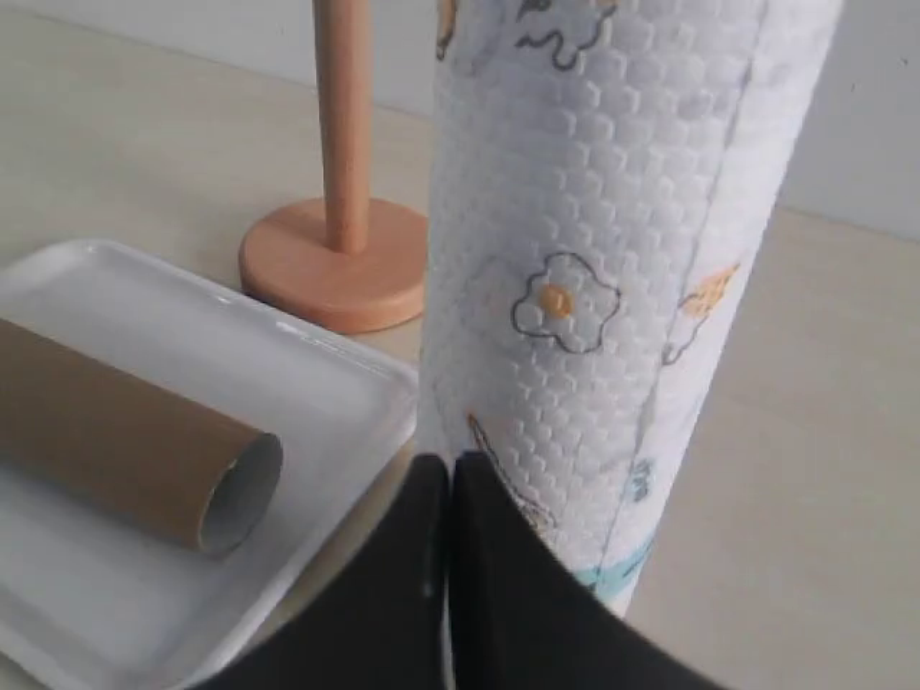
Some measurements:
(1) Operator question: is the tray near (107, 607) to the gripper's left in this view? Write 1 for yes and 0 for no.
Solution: 1
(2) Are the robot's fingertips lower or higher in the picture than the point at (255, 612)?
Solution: The robot's fingertips are higher in the picture.
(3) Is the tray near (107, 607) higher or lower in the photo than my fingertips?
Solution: In the photo, the tray near (107, 607) appears lower than the fingertips.
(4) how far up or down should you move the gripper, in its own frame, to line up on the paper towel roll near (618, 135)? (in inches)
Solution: Go 2.3 in up.
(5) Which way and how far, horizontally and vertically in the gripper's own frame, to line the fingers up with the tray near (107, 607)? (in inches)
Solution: Go 5.1 in left and 4.9 in down.
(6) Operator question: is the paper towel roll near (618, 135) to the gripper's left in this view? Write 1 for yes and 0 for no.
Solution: 0
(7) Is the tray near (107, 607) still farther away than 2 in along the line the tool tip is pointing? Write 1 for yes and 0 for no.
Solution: 1
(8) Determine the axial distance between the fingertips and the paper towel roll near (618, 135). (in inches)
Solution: 1.2 in along the approach axis.
